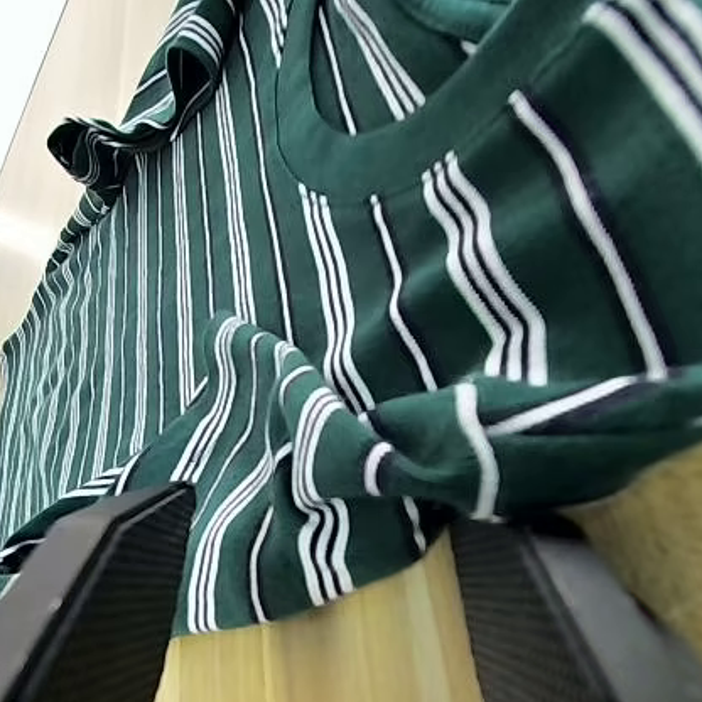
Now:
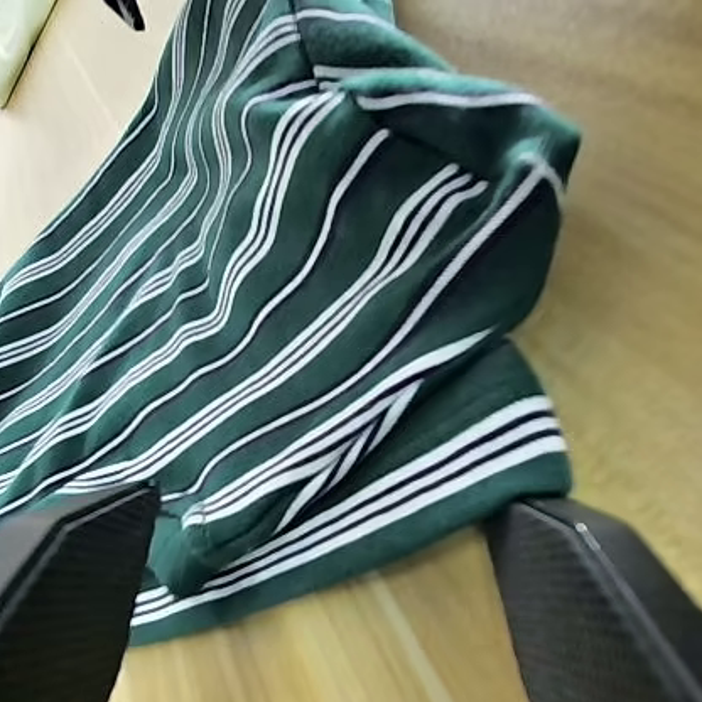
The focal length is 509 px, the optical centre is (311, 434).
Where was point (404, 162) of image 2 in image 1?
moved
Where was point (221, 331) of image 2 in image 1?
moved
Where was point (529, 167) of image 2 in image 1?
moved
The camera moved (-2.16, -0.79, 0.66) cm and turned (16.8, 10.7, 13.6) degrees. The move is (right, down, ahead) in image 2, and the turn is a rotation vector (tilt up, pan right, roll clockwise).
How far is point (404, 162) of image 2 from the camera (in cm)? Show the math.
Match in image 1: it moved, so can't triangulate
Depth by eye ~ 10.6 cm
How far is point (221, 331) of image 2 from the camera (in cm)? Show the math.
Match in image 1: it moved, so can't triangulate
Depth by eye ~ 14.7 cm
